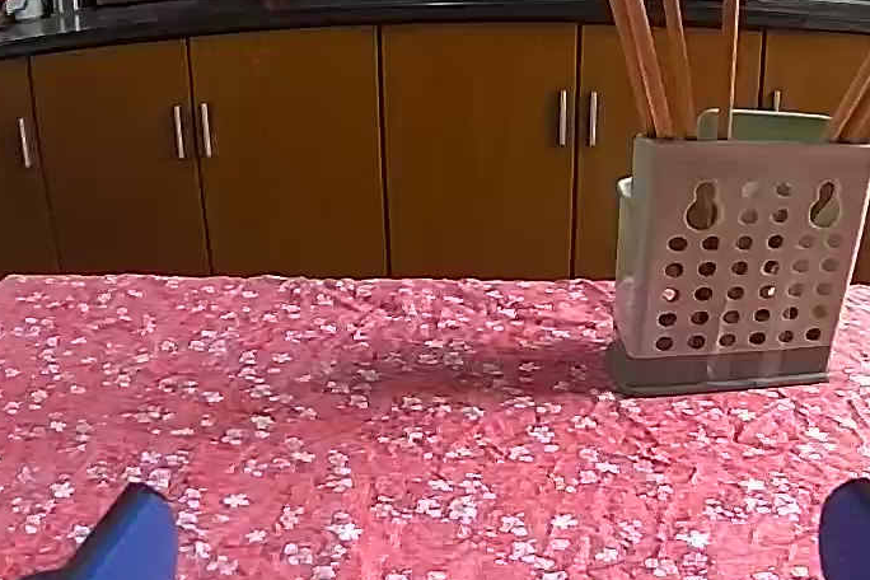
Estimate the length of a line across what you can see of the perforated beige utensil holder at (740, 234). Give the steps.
Real size ~ 15.6 cm
Edges: (735, 387), (753, 111)
Size in pixels = sqrt((753 - 735)**2 + (387 - 111)**2) = 277 px
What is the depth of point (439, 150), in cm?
152.5
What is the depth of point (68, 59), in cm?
139.1
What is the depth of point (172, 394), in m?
0.409
